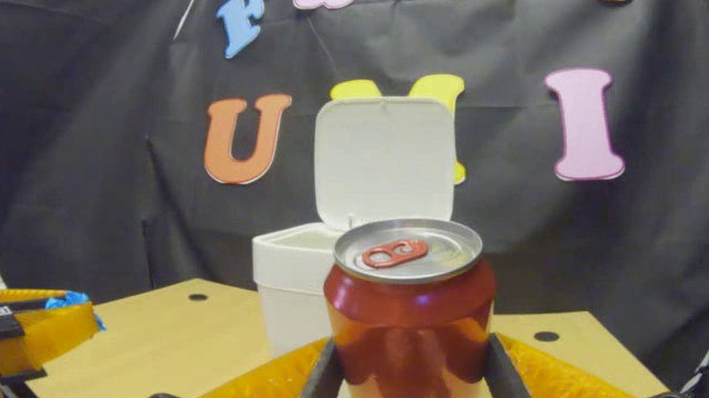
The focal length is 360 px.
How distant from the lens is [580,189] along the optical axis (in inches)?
25.86

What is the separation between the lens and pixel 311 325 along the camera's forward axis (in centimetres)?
32.0

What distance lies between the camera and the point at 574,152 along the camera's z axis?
65.7 cm

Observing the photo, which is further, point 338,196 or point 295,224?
point 295,224

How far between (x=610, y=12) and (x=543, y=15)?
18.9 cm

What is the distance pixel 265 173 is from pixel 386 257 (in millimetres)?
910

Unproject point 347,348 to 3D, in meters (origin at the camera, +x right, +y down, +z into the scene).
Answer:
(-0.005, 0.061, 0.118)

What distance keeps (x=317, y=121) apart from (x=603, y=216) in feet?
2.127

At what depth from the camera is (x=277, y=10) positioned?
1012 millimetres

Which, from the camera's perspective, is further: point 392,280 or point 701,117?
point 701,117

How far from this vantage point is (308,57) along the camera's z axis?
0.955 meters

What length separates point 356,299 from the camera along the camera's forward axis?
11.0cm

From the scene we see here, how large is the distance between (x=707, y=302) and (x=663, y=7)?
899 millimetres

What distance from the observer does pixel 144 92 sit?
106.9cm

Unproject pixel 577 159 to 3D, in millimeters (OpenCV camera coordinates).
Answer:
(485, -97, 654)

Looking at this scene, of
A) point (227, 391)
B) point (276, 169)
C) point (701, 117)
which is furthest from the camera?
point (276, 169)

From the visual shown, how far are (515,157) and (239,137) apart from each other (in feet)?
2.549

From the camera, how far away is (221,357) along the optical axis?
0.572m

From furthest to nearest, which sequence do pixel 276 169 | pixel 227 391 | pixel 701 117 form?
pixel 276 169
pixel 701 117
pixel 227 391

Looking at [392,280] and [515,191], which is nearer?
[392,280]

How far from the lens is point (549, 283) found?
2.343 feet

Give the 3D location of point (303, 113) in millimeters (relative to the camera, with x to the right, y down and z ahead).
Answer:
(-148, -266, 949)

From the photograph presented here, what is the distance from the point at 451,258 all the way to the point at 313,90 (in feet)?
3.019
